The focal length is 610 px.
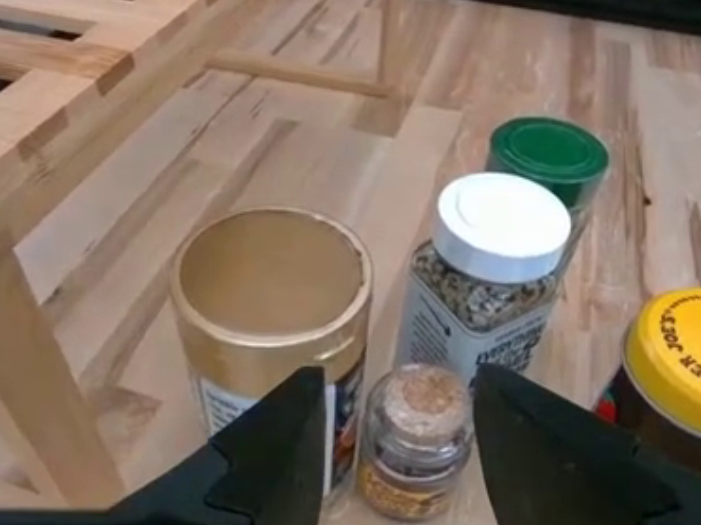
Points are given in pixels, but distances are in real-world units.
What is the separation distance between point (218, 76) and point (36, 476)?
444 millimetres

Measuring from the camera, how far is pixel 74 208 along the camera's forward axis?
15.48 inches

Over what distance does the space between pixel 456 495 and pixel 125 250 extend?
0.237m

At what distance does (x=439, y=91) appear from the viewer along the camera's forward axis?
532 mm

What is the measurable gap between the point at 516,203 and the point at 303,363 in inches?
4.05

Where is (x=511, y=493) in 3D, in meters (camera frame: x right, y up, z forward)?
(0.022, -0.032, 0.084)

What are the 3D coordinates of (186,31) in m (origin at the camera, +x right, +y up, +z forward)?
(-0.045, 0.063, 0.169)

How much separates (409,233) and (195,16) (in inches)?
9.55

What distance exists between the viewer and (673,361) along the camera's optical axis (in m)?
0.164

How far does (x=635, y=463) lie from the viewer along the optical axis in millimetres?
68

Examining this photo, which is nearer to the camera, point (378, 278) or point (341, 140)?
point (378, 278)

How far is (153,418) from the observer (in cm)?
27.9

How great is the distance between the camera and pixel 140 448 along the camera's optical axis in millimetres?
267

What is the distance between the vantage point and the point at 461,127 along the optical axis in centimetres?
48.9

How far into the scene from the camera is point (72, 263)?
0.354 m

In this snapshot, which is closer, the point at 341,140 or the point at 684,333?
the point at 684,333

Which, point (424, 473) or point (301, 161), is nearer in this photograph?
point (424, 473)

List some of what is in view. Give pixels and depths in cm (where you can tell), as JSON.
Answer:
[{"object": "white-lid jar", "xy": [497, 231], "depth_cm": 20.7}, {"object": "small clear jar", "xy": [412, 442]}, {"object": "tan-lid jar", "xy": [271, 287]}, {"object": "green-lid jar", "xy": [550, 152], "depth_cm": 26.0}]
